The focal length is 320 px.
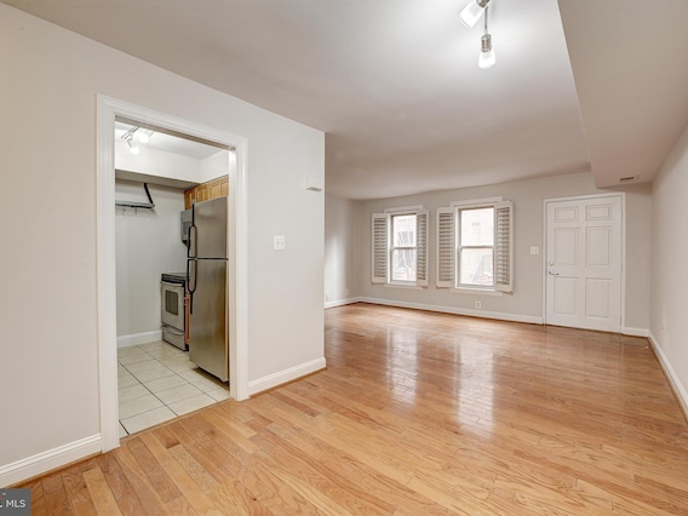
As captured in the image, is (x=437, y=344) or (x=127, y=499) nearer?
(x=127, y=499)

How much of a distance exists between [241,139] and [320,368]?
2.30 metres

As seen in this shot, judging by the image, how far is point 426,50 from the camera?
195 cm

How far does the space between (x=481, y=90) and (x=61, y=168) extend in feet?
9.22

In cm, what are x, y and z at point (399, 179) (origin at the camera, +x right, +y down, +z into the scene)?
(94, -135, 560)

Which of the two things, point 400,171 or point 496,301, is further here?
point 496,301

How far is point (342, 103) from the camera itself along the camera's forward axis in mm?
2651

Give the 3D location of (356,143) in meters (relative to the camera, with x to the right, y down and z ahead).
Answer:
(0.14, -1.31, 3.70)

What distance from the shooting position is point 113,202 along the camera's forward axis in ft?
6.41

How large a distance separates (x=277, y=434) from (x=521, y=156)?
168 inches

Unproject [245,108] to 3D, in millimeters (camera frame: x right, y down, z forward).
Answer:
(-812, -1226, 2618)

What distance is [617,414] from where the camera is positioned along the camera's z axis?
2.46 metres

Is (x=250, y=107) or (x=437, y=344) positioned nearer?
(x=250, y=107)

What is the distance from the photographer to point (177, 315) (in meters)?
4.02

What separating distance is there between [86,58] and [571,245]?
623 cm

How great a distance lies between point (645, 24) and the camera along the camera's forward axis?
1340mm

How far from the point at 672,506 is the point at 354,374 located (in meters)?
2.20

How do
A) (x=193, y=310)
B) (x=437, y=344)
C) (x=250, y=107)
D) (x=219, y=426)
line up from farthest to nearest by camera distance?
1. (x=437, y=344)
2. (x=193, y=310)
3. (x=250, y=107)
4. (x=219, y=426)

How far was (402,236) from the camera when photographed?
24.4 feet

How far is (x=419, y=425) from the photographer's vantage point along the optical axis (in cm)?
229

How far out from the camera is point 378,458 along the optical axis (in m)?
1.91

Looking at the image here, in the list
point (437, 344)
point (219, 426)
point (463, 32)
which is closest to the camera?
point (463, 32)

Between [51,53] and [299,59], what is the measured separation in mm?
1366
